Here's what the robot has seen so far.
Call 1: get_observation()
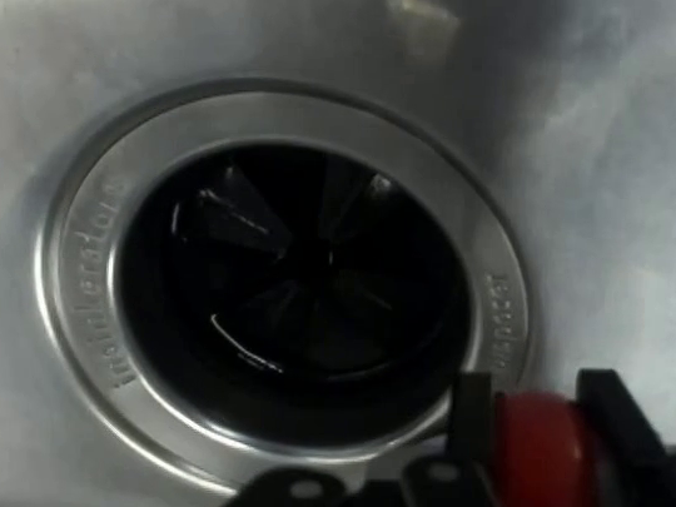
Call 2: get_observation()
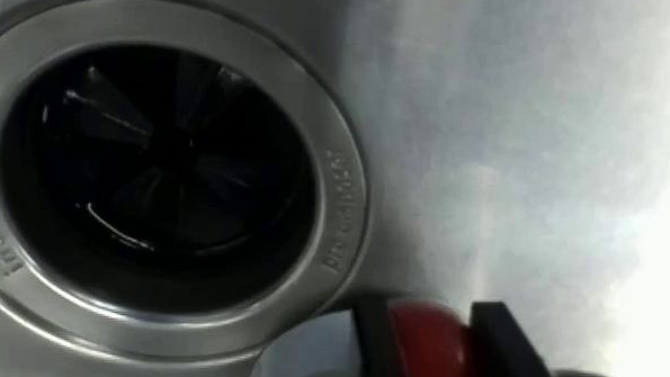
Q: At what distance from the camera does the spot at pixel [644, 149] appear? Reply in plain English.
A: The depth is 0.208 m.
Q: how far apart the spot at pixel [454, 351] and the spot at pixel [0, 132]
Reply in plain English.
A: Roughly 0.130 m.
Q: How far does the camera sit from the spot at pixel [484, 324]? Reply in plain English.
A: 0.153 m from the camera.
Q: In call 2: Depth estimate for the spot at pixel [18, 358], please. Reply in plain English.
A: Looks like 0.250 m.
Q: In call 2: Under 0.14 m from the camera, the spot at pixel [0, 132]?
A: No
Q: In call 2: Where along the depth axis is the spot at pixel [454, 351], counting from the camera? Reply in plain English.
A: Roughly 0.155 m from the viewpoint.
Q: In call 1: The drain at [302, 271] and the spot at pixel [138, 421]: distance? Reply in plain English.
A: Roughly 0.059 m in a straight line.
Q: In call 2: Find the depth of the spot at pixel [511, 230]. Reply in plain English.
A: I'd say 0.222 m.
